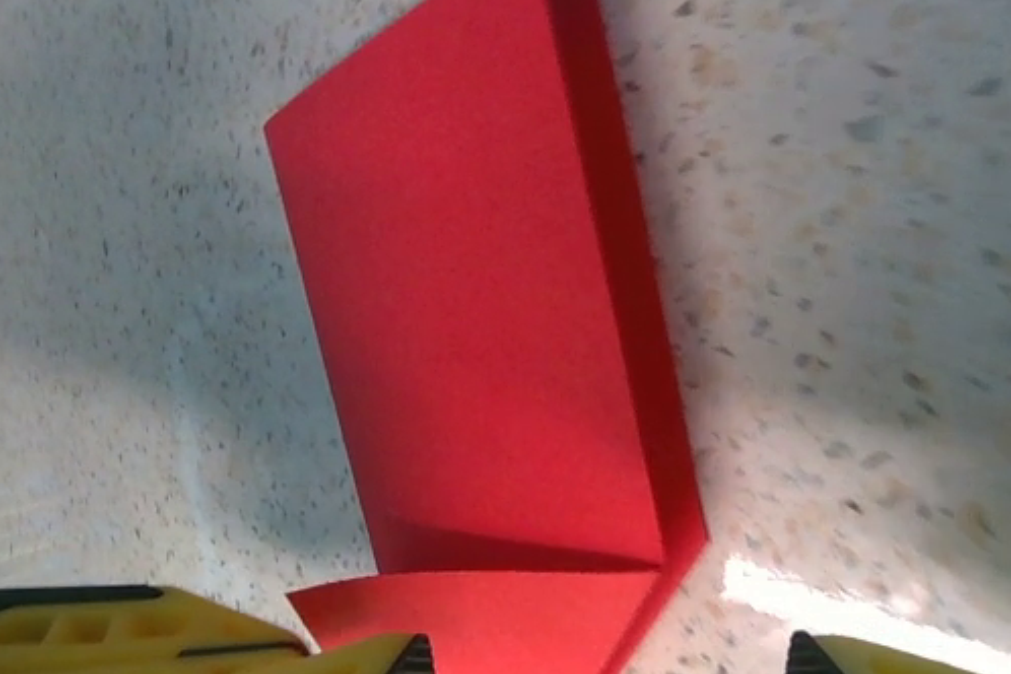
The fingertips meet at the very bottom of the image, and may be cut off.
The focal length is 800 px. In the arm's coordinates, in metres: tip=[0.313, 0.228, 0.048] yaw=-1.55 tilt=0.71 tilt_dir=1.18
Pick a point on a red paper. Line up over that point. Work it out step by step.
Red paper: pixel (455, 165)
Where the gripper would land: (765, 561)
Gap right in the image ≈ -0.056 m
Gap up in the image ≈ 0.061 m
Image right, in the arm's axes = (cos(yaw), sin(yaw)) = (cos(-1.55), sin(-1.55)) = (0.021, -1.000)
Image up, in the arm's axes = (-sin(yaw), cos(yaw)) = (1.000, 0.021)
Move = gap right · image right + gap up · image up = -0.056 · (0.021, -1.000) + 0.061 · (1.000, 0.021) = (0.060, 0.057) m
New position = tip + move = (0.313, 0.228) + (0.060, 0.057) = (0.373, 0.285) m
Length of the move = √(0.060² + 0.057²) = 0.083 m
Lined up before the move (within 0.02 m)? 0.083 ≥ 0.02, so no
